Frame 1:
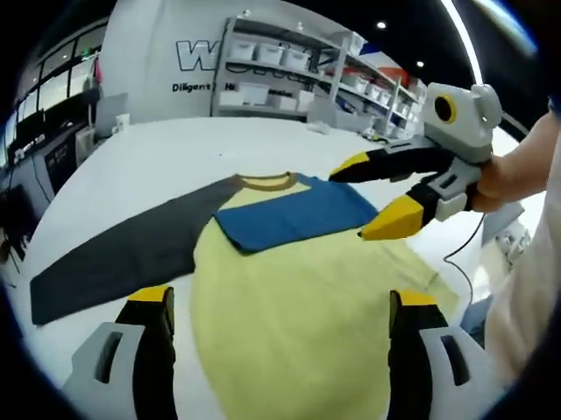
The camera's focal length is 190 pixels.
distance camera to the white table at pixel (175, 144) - 0.475 m
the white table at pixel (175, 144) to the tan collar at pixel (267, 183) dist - 0.350 m
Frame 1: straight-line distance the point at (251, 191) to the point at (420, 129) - 5.491 m
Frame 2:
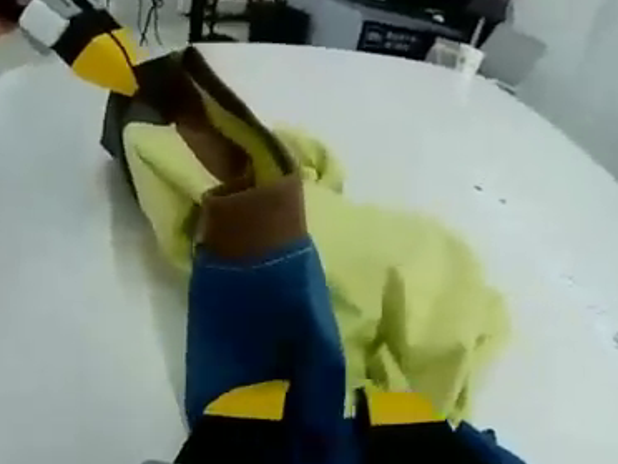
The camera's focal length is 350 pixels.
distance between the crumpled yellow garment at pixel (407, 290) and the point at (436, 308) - 0.019 m
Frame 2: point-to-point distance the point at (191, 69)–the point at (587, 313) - 0.378 m
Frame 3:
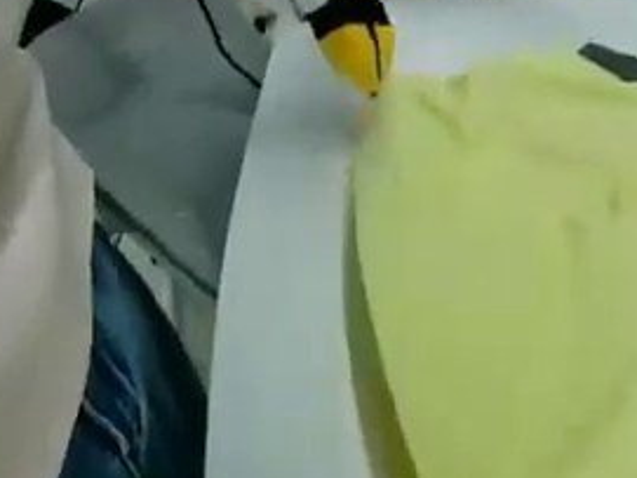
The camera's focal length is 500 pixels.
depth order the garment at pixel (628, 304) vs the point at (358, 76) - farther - the point at (358, 76)
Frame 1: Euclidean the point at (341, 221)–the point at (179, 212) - 0.266 m
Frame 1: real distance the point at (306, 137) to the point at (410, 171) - 0.676 m
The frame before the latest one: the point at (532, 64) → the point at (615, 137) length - 0.784 m
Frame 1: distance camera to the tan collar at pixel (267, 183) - 0.367 m
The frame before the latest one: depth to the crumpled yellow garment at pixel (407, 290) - 0.172 m
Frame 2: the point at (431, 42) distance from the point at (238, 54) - 2.048 m
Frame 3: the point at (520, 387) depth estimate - 0.167 m
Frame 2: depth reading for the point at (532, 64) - 1.629 m
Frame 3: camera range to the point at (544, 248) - 0.217 m
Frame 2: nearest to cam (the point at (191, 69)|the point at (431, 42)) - the point at (191, 69)
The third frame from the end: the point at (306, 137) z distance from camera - 0.785 m
